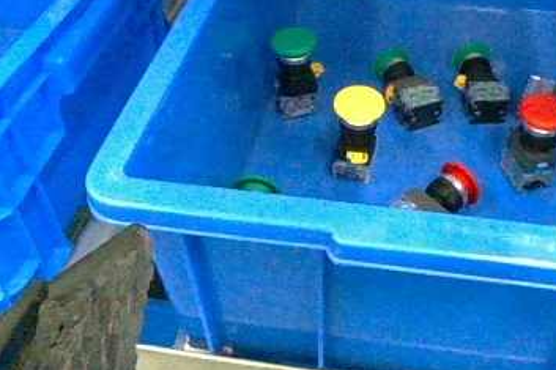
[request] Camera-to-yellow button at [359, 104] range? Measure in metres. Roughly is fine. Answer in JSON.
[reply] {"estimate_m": 0.50}
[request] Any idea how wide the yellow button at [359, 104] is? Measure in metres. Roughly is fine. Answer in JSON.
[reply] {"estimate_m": 0.04}
